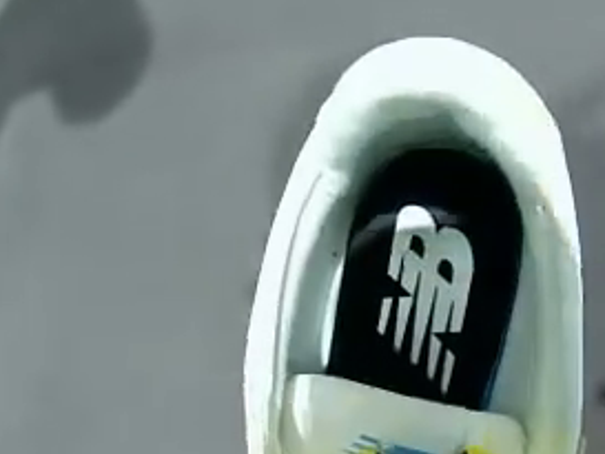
Distance between the spot at [167, 401] and the spot at [118, 23] please
Report lengths in m. No need to be exact. Tell me briefly.
approx 0.21 m
How far into the scene is the spot at [583, 173], counting from the camera (m)? No need to be exact. Tell me briefly.
Maybe 0.17 m.
Estimate, in the real 3D scene, the distance from the spot at [583, 173] to the spot at [204, 125]. Report lengths in m. No need to be exact. Tell me briefly.
Approximately 0.17 m.
How far does the camera sit from the spot at [167, 417] (m)? No need to be exact. Tell me briefly.
Looks like 0.21 m.
How far does the spot at [238, 306] sit from the spot at [167, 417] (m)? No need to be exact. Tell me briefly.
Roughly 0.07 m in a straight line.
The spot at [118, 23] vs the spot at [198, 444]: is the first one nearer the camera? Return a boolean.
False
What is the depth value of the spot at [167, 401] (m)? No need to be exact. Tell me briefly.
Somewhere near 0.21 m.
